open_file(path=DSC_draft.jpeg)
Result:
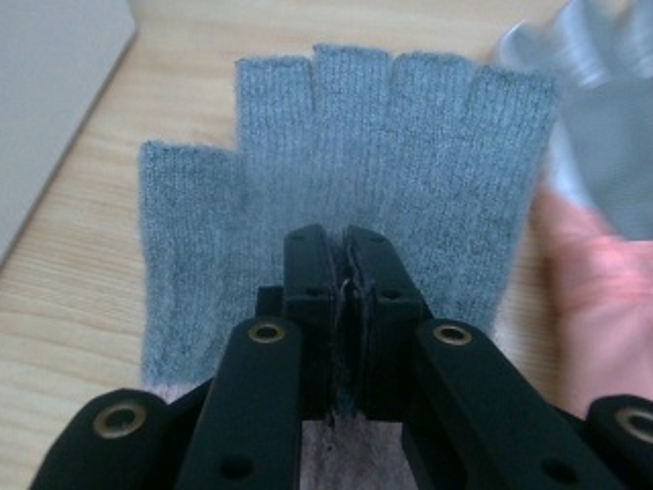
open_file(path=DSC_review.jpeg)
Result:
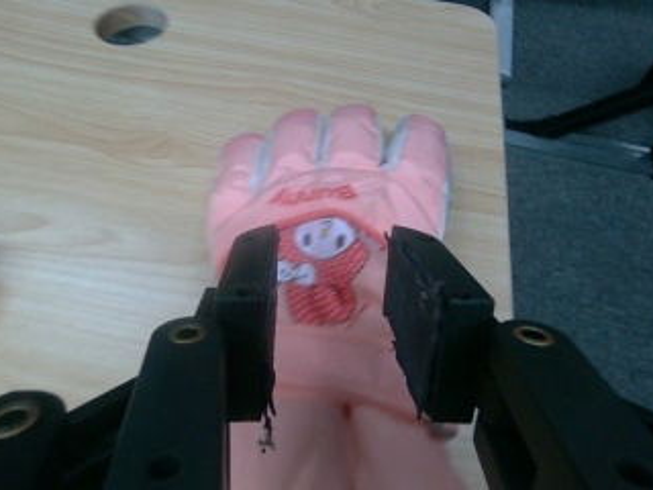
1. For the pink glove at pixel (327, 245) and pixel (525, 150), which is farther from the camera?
pixel (525, 150)
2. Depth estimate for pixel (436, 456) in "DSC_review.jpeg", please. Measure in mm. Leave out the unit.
124
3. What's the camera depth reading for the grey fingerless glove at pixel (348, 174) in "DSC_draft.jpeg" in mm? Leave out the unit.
107
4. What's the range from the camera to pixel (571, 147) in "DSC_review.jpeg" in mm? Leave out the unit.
1140
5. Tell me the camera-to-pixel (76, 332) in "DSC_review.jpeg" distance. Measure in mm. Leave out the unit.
179
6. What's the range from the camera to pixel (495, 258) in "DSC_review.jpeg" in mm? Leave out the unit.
221
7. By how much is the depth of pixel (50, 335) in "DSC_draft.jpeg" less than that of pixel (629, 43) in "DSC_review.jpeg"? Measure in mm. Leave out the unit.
1259
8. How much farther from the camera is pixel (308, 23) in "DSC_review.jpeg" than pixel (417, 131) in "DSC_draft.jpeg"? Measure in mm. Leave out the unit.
200
